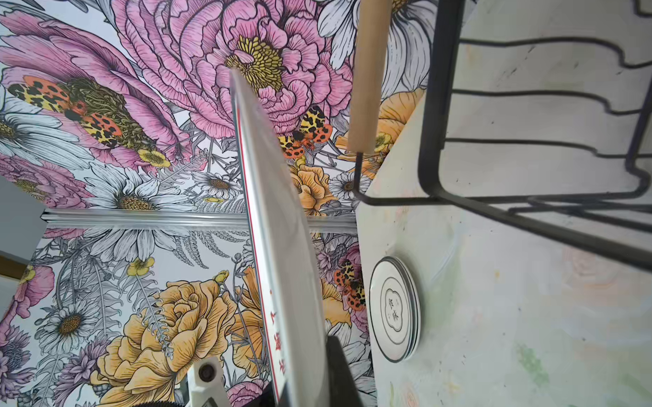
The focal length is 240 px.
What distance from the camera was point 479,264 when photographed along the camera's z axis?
0.300m

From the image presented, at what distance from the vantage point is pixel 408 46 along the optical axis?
379mm

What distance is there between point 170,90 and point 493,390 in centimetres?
62.2

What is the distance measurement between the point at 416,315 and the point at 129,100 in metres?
0.614

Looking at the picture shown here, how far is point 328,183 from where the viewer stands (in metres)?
0.671

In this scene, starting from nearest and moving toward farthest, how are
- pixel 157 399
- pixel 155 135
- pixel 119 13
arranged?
1. pixel 119 13
2. pixel 155 135
3. pixel 157 399

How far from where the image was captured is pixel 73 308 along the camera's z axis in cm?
58.8

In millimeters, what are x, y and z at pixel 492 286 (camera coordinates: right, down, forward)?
(194, 92, 279)

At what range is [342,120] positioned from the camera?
0.490 metres

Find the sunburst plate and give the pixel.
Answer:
(279, 247)

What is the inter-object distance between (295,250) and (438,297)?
14.52 inches

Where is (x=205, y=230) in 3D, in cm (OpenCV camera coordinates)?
(-39.5, 8.4, 75.5)

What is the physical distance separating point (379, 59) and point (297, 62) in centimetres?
28.5

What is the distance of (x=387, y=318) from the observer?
0.491 metres

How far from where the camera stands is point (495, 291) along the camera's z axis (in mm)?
274

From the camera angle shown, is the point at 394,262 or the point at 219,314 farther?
the point at 219,314

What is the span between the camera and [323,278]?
75.2 centimetres

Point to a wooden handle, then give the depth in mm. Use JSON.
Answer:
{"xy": [367, 71], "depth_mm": 147}

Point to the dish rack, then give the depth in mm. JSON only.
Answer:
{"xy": [430, 137], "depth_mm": 156}

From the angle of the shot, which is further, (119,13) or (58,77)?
(58,77)
